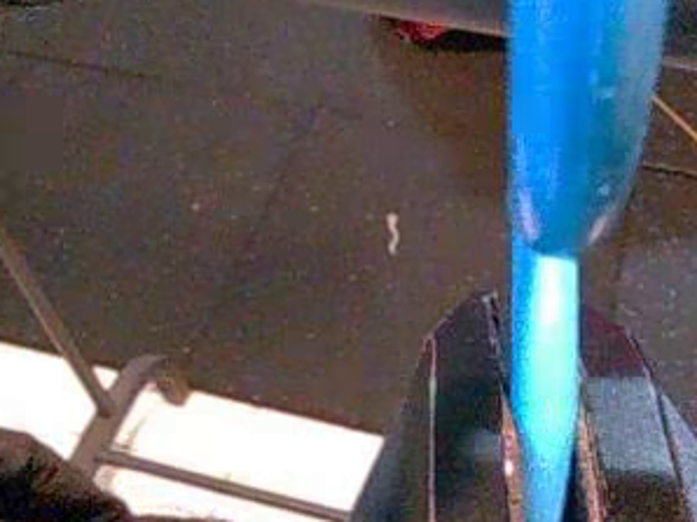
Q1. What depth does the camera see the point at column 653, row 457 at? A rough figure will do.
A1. I'd say 8 centimetres.

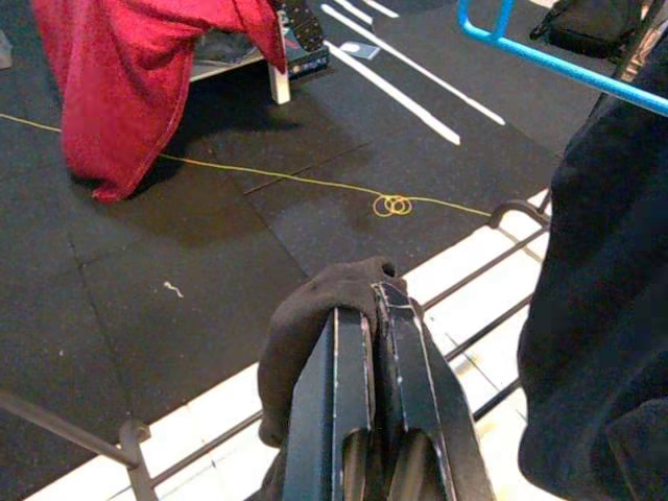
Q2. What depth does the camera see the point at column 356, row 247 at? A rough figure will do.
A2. I'd say 108 centimetres.

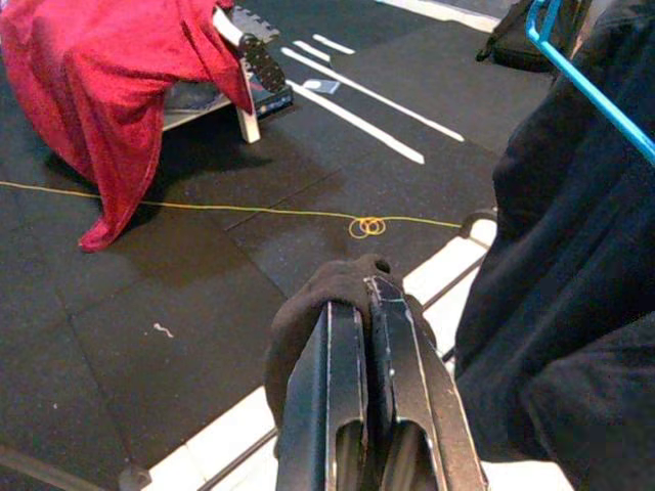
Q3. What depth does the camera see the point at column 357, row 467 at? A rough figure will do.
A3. I'd say 6 centimetres.

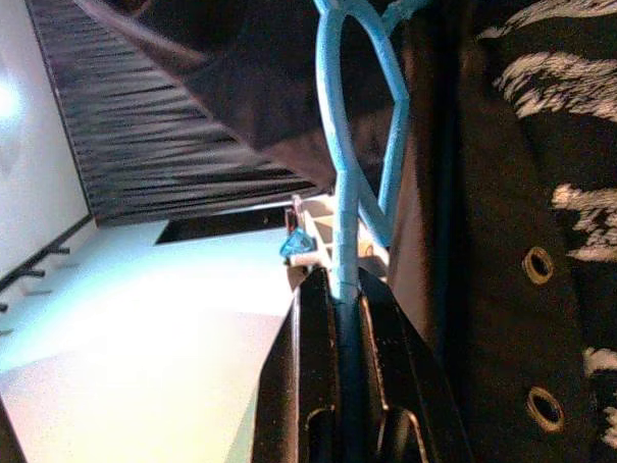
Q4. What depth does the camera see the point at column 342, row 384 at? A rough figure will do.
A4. I'd say 8 centimetres.

